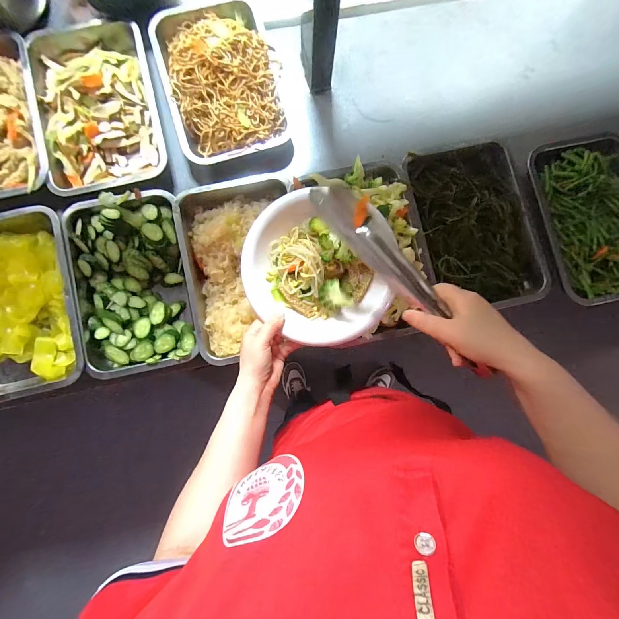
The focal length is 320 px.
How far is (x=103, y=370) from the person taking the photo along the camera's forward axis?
20.56 inches

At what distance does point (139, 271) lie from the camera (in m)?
0.539

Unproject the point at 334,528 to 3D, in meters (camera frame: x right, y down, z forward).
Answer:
(0.015, 0.127, 0.184)

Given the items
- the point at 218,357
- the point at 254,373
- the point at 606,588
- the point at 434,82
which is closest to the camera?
the point at 606,588

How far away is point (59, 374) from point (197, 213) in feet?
1.180

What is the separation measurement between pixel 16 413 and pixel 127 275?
1.057 ft

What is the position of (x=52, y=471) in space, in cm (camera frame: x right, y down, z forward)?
(-49.7, 31.4, 61.4)

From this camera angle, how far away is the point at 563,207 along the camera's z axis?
57.0 cm

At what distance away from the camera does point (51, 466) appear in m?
0.610

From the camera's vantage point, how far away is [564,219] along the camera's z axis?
1.860 ft

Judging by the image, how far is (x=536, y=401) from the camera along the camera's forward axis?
310 mm

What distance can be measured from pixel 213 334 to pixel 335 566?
16.20 inches

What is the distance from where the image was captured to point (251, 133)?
0.541 m

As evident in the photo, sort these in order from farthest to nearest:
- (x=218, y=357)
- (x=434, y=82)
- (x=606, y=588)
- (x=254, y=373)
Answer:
(x=434, y=82)
(x=218, y=357)
(x=254, y=373)
(x=606, y=588)

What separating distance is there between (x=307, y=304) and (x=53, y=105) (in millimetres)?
562

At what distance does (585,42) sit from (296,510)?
97.4 cm

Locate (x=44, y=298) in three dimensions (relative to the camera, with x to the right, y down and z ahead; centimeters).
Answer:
(-44.5, -1.9, 53.4)

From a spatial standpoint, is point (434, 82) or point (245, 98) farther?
point (434, 82)

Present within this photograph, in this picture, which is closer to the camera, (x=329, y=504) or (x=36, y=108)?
(x=329, y=504)

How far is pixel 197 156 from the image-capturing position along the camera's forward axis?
22.30 inches

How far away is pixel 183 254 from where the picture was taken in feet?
1.750

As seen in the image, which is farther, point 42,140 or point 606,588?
point 42,140

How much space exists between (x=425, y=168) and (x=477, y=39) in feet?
1.097
